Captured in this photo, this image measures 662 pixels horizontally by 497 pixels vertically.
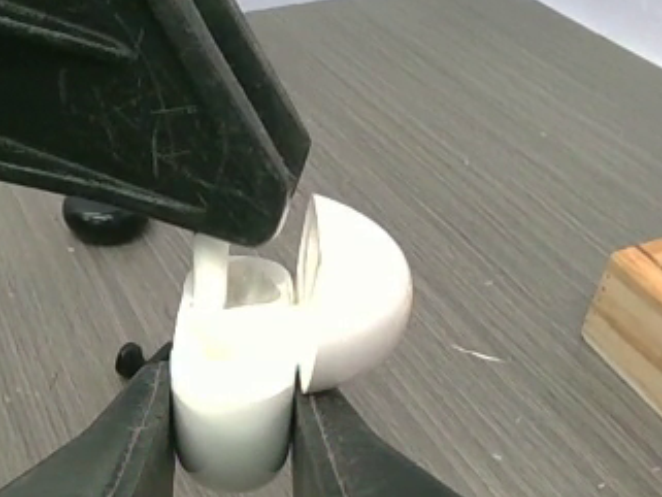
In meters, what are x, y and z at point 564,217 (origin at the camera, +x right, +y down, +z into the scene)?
(0.135, -0.017, 0.493)

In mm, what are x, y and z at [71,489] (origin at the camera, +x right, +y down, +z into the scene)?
(-28, 26, 85)

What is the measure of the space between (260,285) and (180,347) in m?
0.018

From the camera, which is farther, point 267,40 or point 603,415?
point 267,40

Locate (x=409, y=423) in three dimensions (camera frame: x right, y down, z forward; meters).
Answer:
(0.034, 0.077, 0.355)

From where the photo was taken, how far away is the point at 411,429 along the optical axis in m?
0.353

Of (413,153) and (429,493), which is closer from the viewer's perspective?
(429,493)

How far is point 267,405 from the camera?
0.123 meters

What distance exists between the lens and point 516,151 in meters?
0.550

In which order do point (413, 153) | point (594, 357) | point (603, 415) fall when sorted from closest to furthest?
point (603, 415)
point (594, 357)
point (413, 153)

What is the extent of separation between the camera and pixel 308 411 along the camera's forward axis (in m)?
0.117

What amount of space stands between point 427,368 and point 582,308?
97 mm

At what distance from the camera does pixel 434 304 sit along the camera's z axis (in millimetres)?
421

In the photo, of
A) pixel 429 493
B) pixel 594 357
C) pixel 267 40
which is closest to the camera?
pixel 429 493

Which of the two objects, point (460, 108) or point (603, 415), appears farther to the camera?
point (460, 108)

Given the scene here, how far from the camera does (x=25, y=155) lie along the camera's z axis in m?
0.127

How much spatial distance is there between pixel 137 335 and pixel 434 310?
14.9 centimetres

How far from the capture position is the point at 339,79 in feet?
2.025

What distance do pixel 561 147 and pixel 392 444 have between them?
0.949ft

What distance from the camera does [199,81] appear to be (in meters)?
0.124

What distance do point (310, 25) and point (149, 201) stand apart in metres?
0.590

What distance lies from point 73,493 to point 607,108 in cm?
58.3

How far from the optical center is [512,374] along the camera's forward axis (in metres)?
0.386
